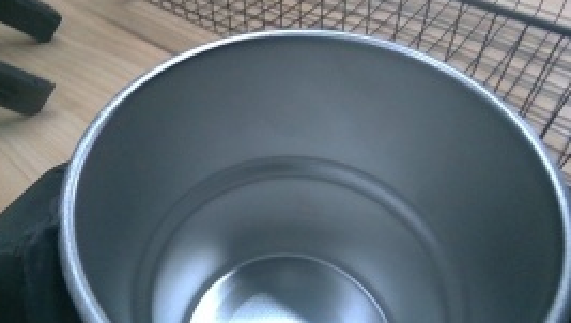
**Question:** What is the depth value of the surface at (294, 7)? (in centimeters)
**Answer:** Around 33.9 centimeters.

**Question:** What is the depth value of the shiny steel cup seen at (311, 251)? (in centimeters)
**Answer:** Around 12.8 centimeters.

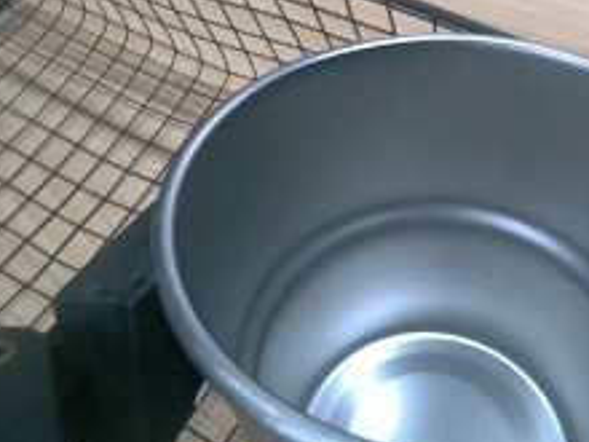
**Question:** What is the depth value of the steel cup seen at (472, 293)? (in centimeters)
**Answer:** Around 11.9 centimeters.

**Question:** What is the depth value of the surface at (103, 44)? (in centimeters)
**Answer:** Around 26.2 centimeters.

